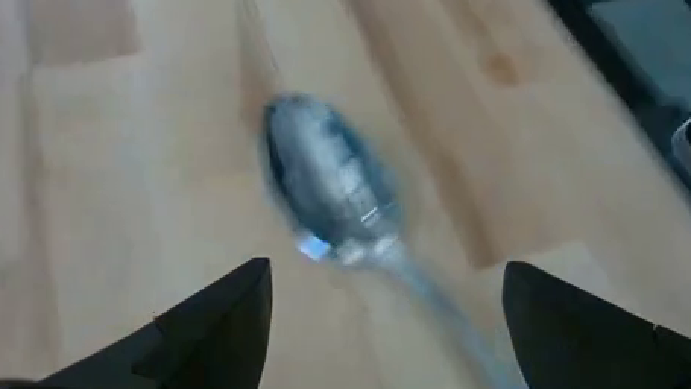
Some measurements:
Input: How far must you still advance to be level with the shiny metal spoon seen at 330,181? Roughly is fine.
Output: That'd be 2 in.
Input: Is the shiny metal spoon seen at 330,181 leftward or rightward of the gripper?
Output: From what I can see, left.
